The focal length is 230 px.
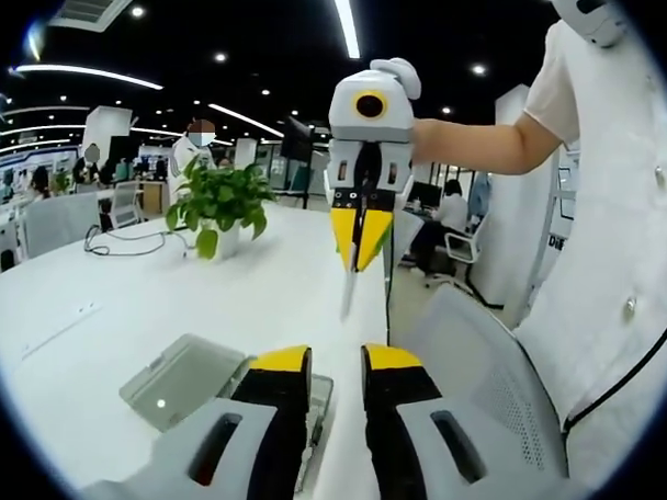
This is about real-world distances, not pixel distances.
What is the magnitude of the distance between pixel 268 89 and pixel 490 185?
410.2 centimetres

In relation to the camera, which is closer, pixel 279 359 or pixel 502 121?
pixel 279 359

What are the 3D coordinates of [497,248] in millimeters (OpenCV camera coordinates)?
(1760, -5, 2027)

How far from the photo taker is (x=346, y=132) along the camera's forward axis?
0.193m

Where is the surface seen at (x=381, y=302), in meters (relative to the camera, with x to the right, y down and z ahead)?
(0.117, 0.128, 0.549)

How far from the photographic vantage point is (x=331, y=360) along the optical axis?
0.339 metres

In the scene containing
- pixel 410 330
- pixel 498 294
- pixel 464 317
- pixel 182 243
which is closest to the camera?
pixel 464 317

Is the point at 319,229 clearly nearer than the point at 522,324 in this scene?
No

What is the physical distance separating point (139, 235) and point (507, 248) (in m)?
2.828

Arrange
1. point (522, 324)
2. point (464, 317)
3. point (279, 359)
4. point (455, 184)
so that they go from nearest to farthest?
point (279, 359) < point (522, 324) < point (464, 317) < point (455, 184)

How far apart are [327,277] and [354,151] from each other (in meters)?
0.477

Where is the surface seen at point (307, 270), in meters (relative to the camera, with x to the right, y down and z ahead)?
(-0.076, 0.060, 0.677)

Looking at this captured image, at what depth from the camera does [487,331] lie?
0.222m

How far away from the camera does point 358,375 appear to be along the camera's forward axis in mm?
312

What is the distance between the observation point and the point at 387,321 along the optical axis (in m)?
0.477

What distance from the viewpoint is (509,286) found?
1.770 metres

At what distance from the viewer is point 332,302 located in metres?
0.522

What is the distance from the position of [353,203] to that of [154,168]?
5.550m

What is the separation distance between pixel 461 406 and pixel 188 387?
0.948 feet

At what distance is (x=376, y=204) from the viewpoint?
6.75 inches

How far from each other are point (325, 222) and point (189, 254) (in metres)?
0.941

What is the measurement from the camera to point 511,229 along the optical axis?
1.827 m
